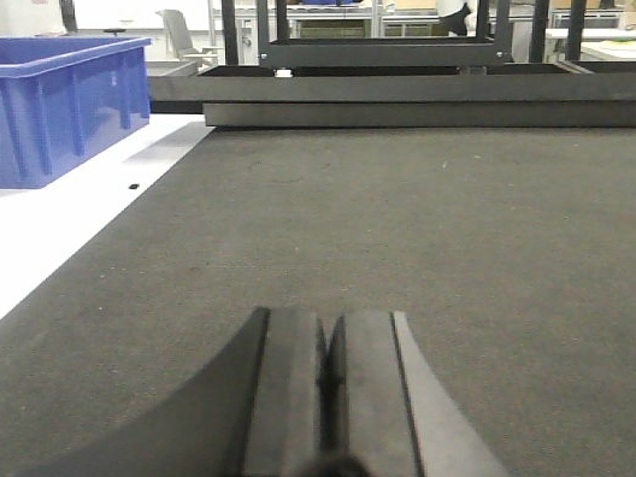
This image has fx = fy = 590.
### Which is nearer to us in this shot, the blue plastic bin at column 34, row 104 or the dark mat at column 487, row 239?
the dark mat

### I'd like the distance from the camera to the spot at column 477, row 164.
78.1 cm

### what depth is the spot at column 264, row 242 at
56.1 cm

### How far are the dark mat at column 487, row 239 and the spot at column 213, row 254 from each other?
25.1 cm

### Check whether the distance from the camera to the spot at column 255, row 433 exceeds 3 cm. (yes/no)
yes

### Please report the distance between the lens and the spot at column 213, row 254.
54.0 cm

